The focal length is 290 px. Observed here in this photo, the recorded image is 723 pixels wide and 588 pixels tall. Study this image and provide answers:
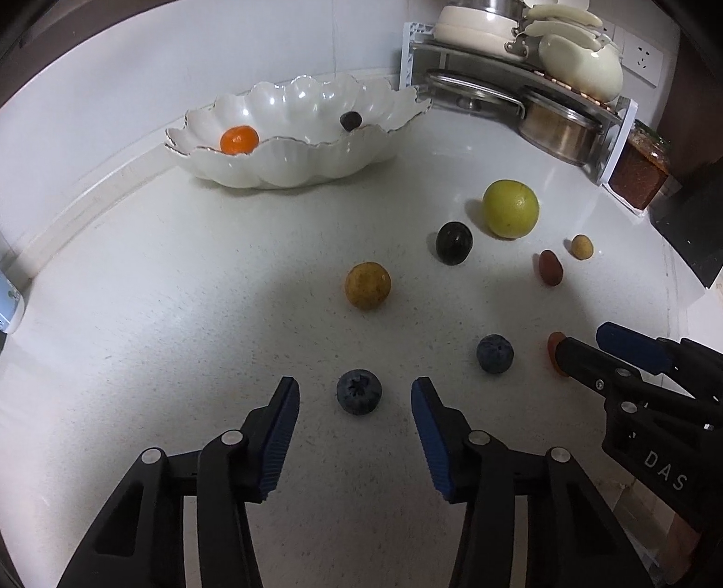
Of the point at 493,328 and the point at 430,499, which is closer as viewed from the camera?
the point at 430,499

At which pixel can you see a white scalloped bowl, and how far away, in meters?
(284,167), 0.194 meters

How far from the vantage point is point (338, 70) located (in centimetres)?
39.7

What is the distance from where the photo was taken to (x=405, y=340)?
0.529ft

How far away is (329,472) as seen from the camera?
117 mm

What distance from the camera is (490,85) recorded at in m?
0.398

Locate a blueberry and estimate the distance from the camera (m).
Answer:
(359, 391), 0.129 m

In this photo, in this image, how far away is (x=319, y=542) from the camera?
95mm

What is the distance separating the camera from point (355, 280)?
161 millimetres

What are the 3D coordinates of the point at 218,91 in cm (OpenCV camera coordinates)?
(-19.9, -29.3, 29.6)

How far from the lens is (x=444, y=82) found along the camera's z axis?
1.187 feet

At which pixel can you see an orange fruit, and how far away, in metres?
[238,140], 0.261 metres

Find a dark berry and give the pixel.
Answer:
[350, 120]

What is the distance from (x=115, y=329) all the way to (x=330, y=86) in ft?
1.314

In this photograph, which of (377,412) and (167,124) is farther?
(167,124)

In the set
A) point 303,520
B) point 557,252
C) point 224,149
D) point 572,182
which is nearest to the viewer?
point 303,520

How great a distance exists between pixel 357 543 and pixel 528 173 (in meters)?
0.407

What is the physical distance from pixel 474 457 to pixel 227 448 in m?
0.069

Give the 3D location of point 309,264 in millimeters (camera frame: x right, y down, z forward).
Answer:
(-36, -21, 195)

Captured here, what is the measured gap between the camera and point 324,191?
250 mm

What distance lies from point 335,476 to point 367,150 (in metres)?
0.221
